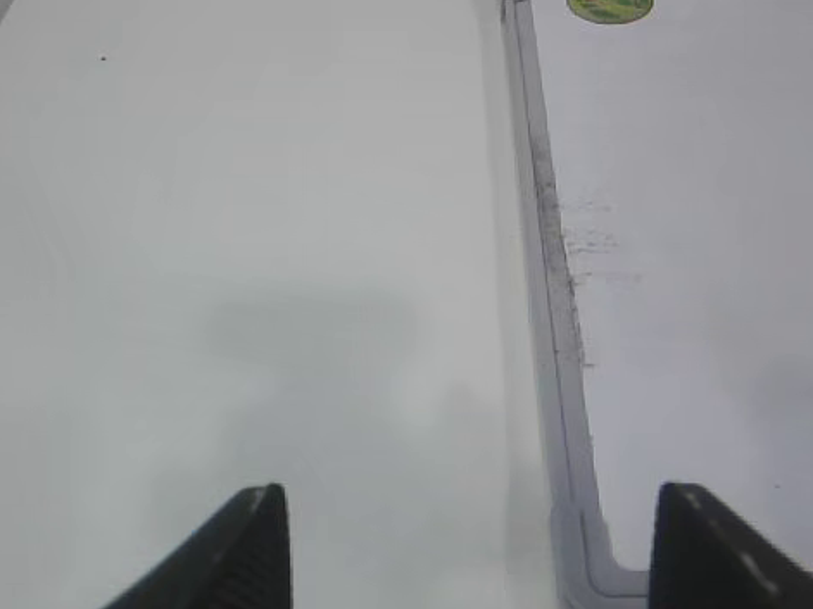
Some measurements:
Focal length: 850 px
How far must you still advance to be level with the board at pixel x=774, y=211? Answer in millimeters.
Looks like 321 millimeters.
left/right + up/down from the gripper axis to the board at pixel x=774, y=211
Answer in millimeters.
Move 157 millimeters right and 30 millimeters down.
